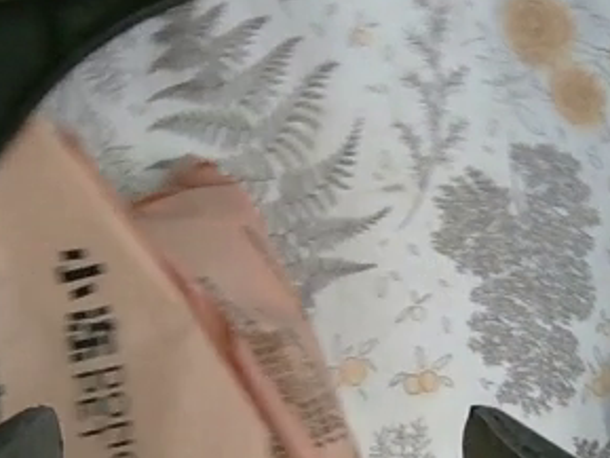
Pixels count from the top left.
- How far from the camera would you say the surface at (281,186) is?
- About 14.8 inches
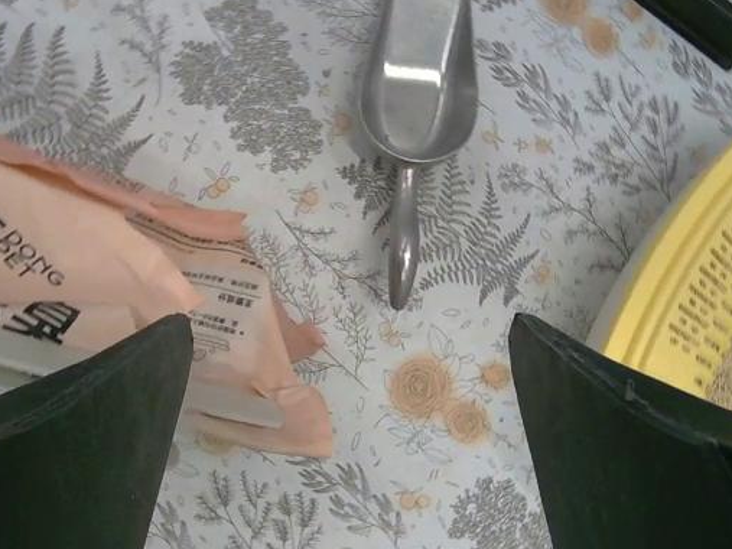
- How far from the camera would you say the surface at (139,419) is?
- About 4.4 inches
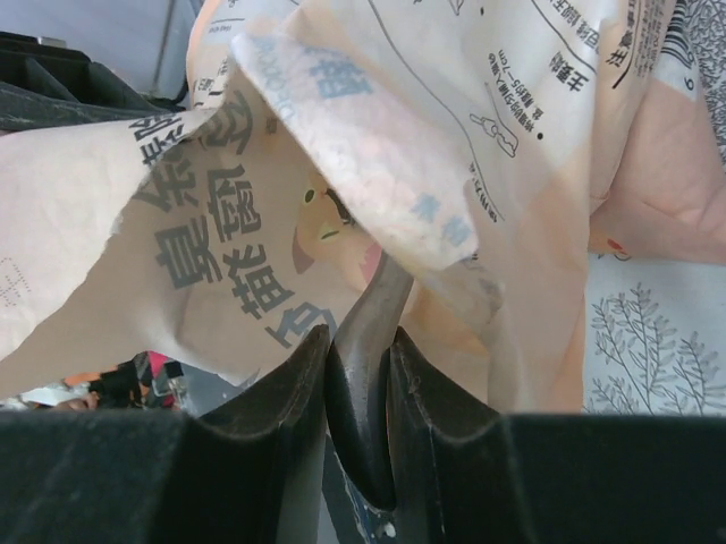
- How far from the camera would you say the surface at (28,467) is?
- About 1.2 inches
